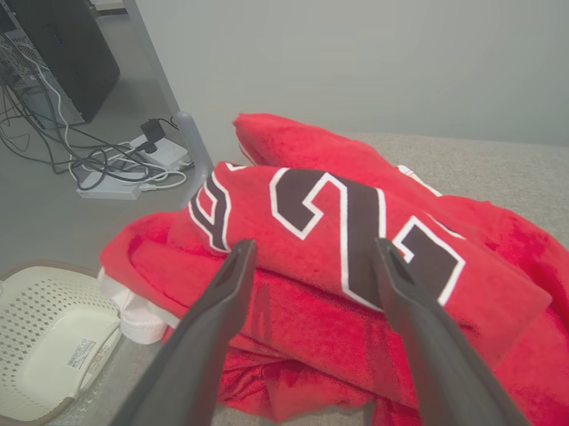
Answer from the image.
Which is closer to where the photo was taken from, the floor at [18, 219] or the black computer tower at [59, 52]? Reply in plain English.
the floor
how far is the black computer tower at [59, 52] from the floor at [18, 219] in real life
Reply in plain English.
It comes to 65.3cm.
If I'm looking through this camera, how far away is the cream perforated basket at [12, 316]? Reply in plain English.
Close to 58.8cm.
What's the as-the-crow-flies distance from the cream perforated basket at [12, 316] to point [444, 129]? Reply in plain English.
~91.9cm
